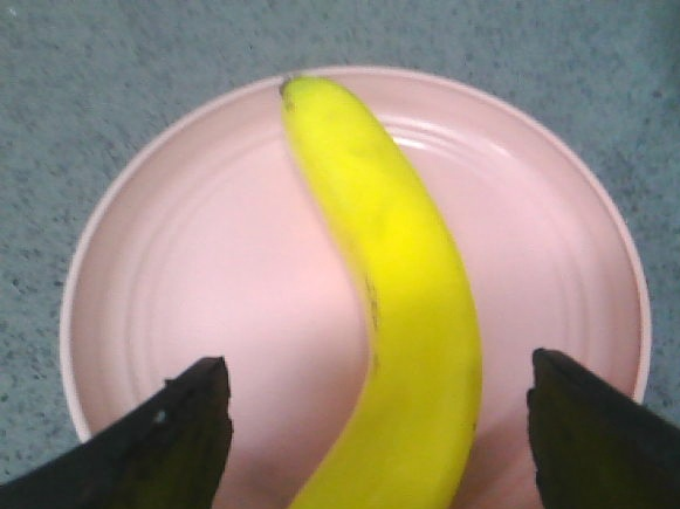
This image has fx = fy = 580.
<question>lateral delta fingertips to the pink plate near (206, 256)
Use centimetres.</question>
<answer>Left 6.4 centimetres</answer>
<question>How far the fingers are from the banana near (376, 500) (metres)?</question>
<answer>0.048 metres</answer>
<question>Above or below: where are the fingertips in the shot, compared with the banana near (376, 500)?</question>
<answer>Above</answer>
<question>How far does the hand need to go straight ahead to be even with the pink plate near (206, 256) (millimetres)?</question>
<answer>116 millimetres</answer>
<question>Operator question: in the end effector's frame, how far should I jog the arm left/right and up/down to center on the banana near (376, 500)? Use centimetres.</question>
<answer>Right 0.1 centimetres, then down 4.2 centimetres</answer>
